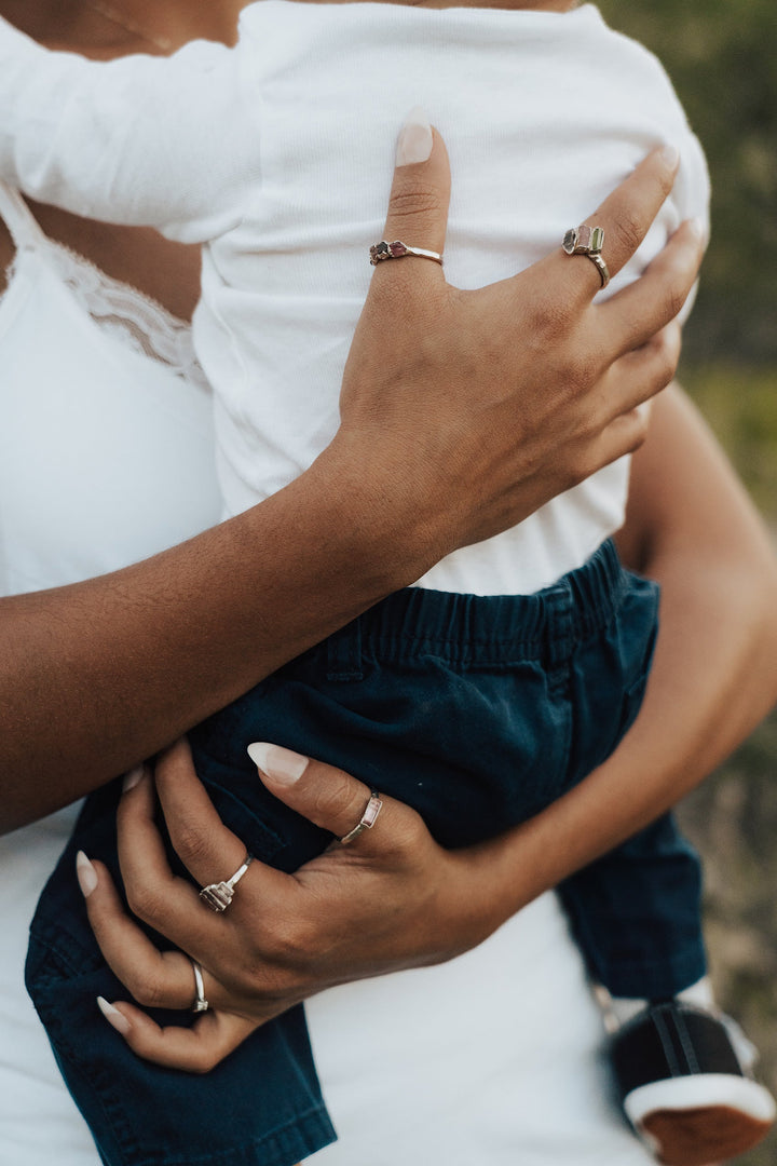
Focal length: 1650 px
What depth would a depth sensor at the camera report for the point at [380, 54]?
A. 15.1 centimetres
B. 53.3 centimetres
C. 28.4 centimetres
B.

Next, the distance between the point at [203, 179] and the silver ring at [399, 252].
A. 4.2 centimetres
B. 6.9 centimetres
B.

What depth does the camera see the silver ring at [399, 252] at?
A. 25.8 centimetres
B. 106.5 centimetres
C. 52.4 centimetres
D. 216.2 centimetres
C.

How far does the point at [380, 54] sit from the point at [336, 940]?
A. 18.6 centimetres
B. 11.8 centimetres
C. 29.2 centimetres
C.

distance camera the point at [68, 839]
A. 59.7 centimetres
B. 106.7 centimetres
A.

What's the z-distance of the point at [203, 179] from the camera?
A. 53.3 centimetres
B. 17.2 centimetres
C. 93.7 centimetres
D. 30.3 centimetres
A.

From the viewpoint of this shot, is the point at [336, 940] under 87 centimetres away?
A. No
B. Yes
B.

